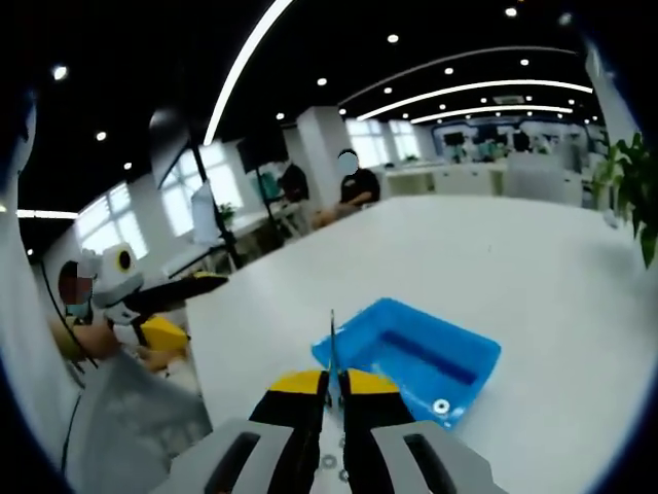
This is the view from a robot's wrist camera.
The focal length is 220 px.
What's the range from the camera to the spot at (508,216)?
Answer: roughly 0.52 metres
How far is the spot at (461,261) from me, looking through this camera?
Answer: roughly 0.39 metres
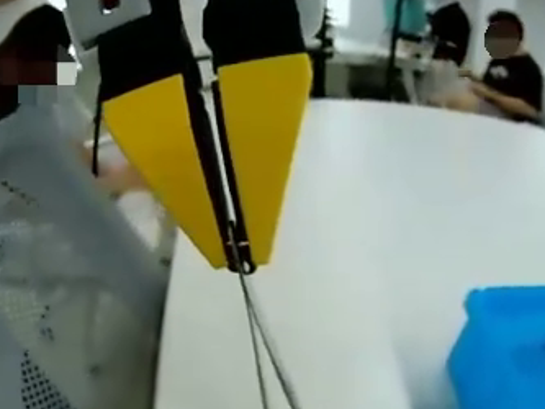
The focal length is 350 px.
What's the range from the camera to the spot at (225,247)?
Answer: roughly 0.08 metres
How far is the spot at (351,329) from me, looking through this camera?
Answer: roughly 0.20 metres
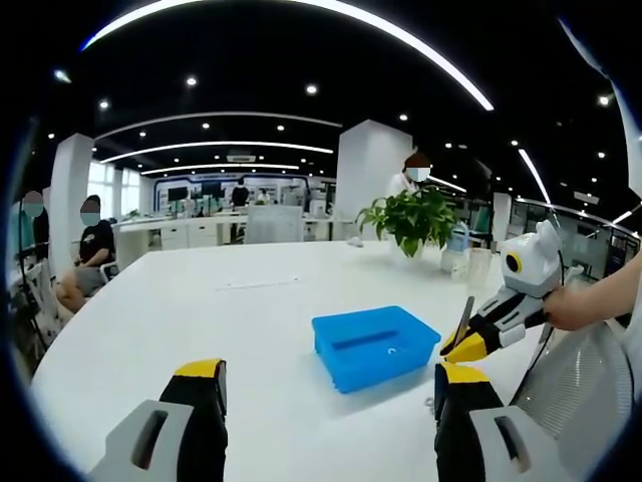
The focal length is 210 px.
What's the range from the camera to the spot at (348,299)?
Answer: roughly 0.51 metres
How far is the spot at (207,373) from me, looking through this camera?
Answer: roughly 0.08 metres
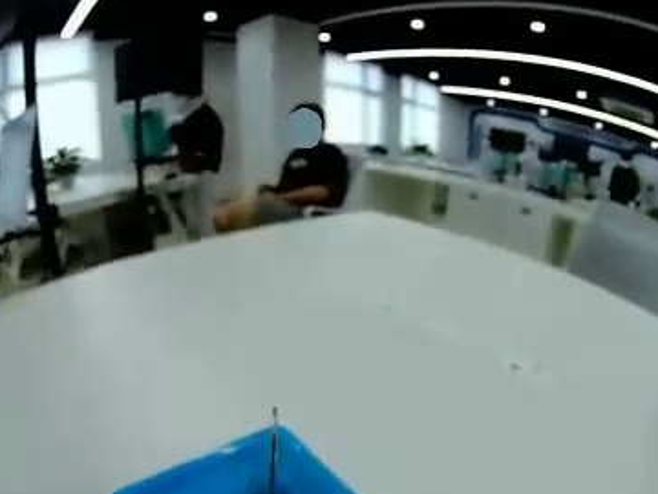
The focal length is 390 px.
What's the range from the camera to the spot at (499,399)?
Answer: roughly 0.36 metres
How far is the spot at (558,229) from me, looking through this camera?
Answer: roughly 2.28 metres
